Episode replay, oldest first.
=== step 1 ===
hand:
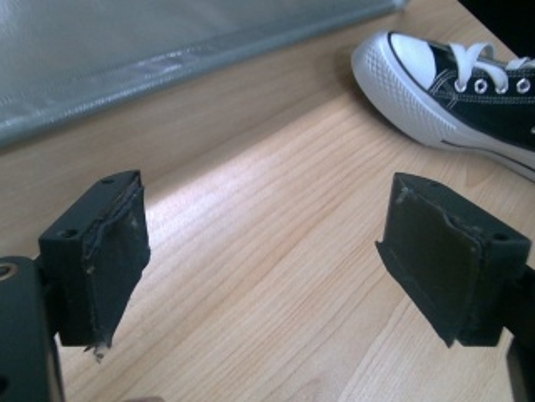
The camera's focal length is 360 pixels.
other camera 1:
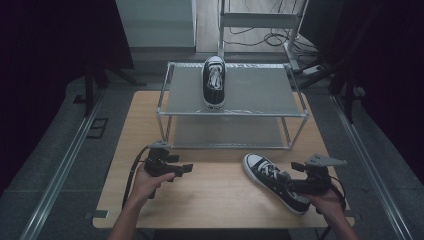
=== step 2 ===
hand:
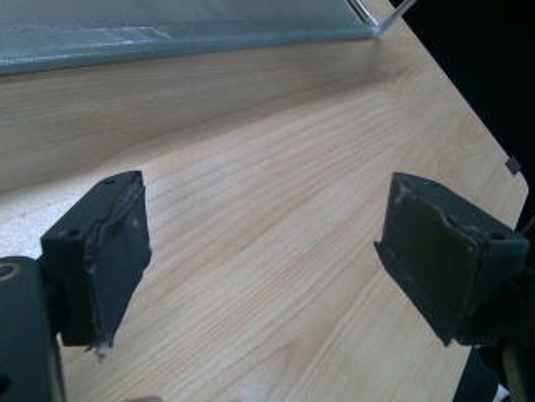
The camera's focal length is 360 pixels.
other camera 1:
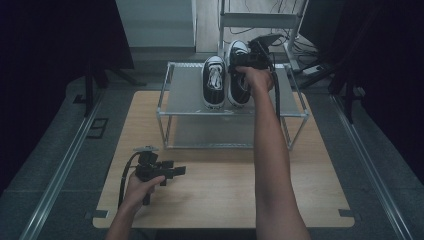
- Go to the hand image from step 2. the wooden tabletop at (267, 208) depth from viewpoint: 8.5 in
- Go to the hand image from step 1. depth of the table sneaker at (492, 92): 11.0 in
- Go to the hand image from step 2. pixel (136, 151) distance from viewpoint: 7.1 in
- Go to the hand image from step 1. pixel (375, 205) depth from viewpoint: 9.8 in
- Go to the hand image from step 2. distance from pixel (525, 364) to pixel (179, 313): 4.9 in
